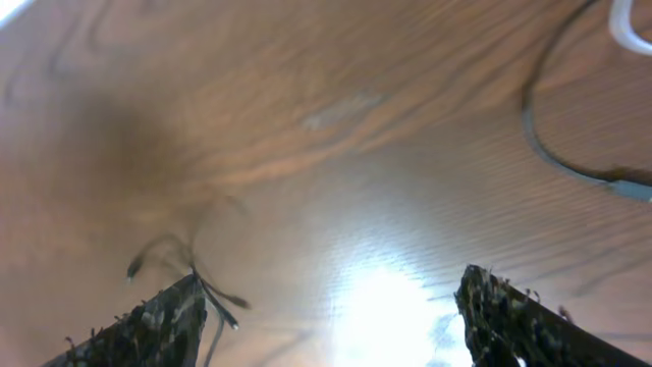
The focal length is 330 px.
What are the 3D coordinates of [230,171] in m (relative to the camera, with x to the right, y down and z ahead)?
(-0.108, -0.012, 0.387)

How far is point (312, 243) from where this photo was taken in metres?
0.365

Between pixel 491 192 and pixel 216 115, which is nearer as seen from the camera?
pixel 491 192

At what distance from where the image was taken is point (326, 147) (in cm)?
34.3

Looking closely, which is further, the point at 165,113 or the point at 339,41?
the point at 165,113

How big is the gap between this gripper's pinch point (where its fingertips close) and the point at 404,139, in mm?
246

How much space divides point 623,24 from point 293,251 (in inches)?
13.78

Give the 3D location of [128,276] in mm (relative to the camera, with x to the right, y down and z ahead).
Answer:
(-279, 136, 472)

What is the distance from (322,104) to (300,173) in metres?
0.077

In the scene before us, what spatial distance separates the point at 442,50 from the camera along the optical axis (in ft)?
0.962

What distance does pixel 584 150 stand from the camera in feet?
0.881

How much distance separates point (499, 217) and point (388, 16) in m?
0.210

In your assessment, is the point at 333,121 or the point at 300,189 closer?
the point at 333,121

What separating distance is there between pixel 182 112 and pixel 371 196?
0.811 feet

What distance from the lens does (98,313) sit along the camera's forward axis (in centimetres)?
50.6

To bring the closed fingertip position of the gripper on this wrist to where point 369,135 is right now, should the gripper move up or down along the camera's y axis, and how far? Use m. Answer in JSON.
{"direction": "up", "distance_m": 0.081}

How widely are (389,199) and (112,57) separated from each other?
393mm

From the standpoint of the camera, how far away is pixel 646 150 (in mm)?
255

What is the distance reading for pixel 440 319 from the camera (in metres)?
0.329

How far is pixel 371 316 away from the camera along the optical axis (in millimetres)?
354

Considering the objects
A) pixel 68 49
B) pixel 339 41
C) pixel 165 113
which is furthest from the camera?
pixel 68 49

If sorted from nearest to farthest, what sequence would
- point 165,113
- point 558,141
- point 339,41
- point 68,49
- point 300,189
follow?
point 558,141 → point 339,41 → point 300,189 → point 165,113 → point 68,49

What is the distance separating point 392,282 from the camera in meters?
0.340

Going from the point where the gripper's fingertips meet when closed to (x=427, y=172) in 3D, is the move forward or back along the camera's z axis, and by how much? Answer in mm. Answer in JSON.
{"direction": "forward", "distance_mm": 218}

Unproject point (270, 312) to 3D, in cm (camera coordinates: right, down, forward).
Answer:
(-6.3, 15.7, 39.7)

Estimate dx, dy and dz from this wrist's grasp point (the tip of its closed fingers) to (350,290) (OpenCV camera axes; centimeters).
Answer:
(3.0, 8.2, 26.2)

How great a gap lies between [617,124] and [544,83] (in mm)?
63
